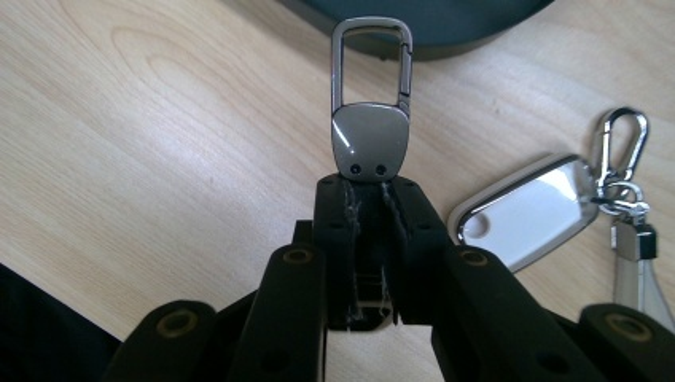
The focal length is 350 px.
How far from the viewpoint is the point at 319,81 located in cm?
16.6

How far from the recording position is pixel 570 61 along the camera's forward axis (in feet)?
0.522

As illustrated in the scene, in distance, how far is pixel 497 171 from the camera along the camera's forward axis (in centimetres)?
16.8

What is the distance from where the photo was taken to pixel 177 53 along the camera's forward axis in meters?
0.166

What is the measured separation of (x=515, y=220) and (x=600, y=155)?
0.053 m

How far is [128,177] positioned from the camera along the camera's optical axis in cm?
17.6

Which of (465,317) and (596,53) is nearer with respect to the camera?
(465,317)

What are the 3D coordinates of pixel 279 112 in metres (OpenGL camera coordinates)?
(-0.028, 0.038, -0.169)

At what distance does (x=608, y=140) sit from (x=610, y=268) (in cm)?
6.4

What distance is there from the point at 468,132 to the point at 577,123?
2.00 inches

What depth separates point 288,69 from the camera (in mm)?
165

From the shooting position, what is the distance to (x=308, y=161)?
6.73 inches

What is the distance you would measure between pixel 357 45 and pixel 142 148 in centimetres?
11.7

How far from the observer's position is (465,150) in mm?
167

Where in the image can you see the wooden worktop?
(158, 120)

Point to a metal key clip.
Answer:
[370,112]

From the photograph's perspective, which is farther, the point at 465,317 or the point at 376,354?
the point at 376,354

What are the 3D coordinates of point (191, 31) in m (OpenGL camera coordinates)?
(-0.069, 0.076, -0.165)
